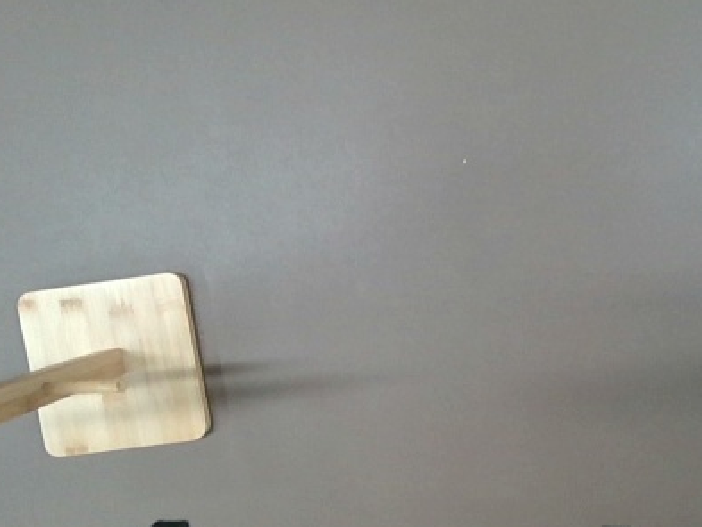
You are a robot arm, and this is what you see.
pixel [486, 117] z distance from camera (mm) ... 626
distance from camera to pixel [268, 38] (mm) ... 654
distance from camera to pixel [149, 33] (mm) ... 670
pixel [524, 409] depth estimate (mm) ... 629
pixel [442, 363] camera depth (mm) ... 640
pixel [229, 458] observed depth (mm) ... 674
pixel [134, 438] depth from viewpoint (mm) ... 678
